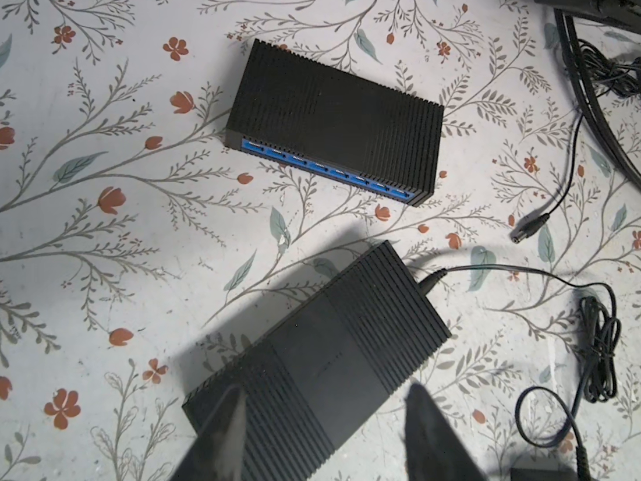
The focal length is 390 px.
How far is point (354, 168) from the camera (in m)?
0.252
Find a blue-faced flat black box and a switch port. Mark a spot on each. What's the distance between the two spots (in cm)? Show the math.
Blue-faced flat black box: at (334, 107), depth ≈ 26.1 cm
Switch port: at (310, 165), depth ≈ 26.1 cm
Gap across the image ≈ 3.9 cm
Depth gap = 26.1 - 26.1 = 0.0 cm
Straight-line distance = √(gap across the image² + depth gap²) = √(3.9² + 0.0²) = 3.9 cm
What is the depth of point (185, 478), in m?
0.066
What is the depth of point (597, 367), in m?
0.266
